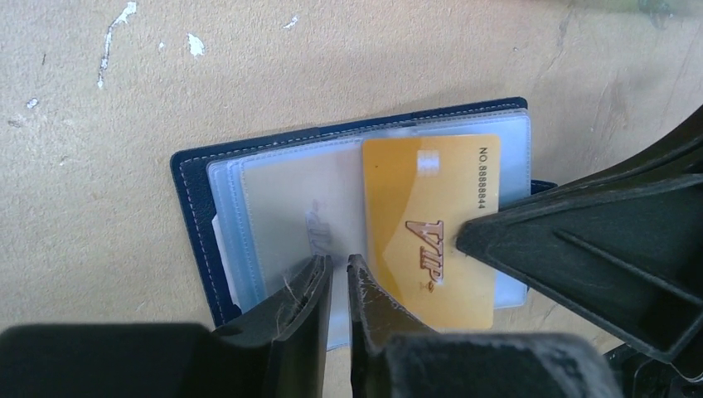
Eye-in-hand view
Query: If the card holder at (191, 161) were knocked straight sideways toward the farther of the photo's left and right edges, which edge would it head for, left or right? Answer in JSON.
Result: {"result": "right"}
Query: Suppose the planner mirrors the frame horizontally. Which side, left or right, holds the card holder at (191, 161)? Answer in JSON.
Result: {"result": "right"}
